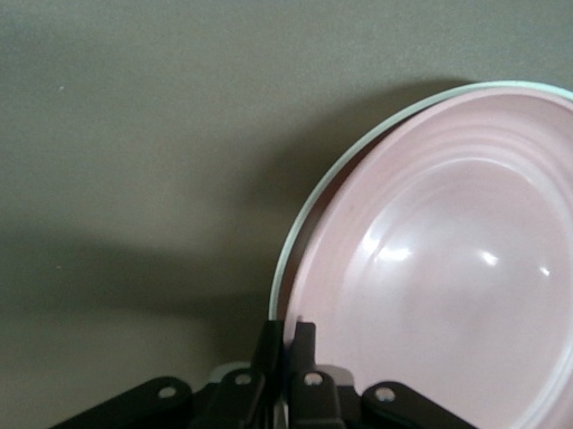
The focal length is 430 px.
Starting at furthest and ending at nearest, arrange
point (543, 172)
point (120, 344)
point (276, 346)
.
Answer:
point (120, 344) > point (543, 172) > point (276, 346)

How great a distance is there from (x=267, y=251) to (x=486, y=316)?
104 millimetres

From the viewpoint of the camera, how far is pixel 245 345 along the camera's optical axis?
208 millimetres

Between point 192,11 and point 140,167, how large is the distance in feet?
0.208

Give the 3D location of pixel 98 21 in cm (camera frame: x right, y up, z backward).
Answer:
(-6.8, 7.0, -15.9)

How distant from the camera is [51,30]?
15.8cm

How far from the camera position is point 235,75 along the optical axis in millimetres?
171

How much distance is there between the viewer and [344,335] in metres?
0.175

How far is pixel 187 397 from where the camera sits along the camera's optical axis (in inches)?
4.47

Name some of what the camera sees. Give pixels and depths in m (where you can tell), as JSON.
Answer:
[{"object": "beige plate", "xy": [514, 83]}, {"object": "pink plate", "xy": [480, 274], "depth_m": 0.187}]

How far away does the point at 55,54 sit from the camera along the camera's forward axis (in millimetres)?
161

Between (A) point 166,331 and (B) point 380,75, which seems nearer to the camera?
(B) point 380,75

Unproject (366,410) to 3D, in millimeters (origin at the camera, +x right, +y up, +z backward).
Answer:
(20, -49, -109)

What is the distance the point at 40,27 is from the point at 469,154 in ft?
0.544

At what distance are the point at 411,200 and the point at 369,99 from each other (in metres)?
0.047

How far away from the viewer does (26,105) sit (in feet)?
0.540

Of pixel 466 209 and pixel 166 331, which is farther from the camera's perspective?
pixel 166 331

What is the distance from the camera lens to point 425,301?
18.6 centimetres
